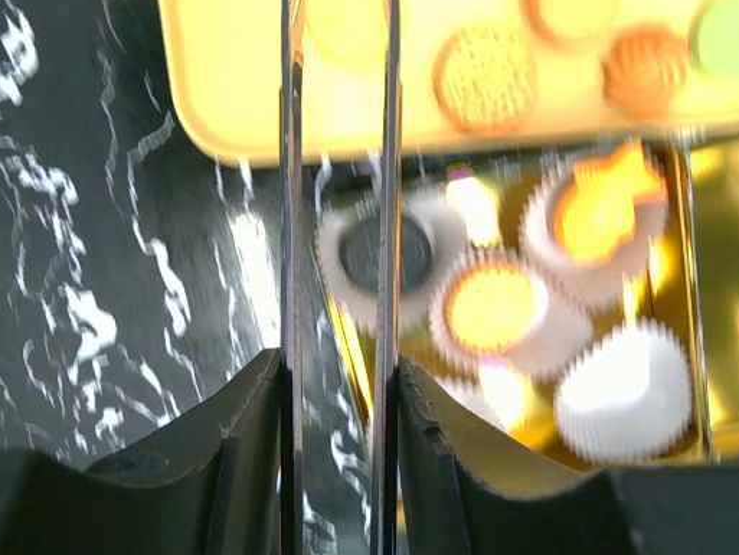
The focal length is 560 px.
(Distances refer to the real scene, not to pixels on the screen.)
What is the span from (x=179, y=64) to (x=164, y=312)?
5.26 inches

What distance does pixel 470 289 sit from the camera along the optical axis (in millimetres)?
287

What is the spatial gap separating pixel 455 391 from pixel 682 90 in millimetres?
184

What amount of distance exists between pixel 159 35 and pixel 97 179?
8.2cm

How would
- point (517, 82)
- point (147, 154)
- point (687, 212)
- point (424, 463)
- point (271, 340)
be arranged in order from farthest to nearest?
point (271, 340)
point (147, 154)
point (517, 82)
point (687, 212)
point (424, 463)

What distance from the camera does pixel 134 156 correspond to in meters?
0.297

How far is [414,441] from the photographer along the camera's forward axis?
110 millimetres

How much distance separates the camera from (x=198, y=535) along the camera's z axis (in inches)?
2.51

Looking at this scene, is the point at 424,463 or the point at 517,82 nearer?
the point at 424,463

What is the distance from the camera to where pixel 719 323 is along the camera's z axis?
0.318 m

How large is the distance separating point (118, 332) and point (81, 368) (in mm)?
34

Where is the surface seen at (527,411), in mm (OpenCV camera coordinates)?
(85, 72, 301)

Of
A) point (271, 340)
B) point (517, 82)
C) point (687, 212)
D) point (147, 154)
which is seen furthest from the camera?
point (271, 340)

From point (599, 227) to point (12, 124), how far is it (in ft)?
1.015

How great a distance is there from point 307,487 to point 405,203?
0.188m

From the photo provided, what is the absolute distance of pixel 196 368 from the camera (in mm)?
325

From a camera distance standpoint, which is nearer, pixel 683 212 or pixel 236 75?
pixel 683 212

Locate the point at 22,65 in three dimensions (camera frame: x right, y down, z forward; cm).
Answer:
(-18.1, -11.0, 28.6)

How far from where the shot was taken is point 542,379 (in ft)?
0.968

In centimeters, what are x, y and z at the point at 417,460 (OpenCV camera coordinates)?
(0.9, 3.6, 10.8)

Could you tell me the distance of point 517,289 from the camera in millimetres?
290

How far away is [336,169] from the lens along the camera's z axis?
0.300 metres

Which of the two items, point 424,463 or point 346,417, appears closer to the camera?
point 424,463
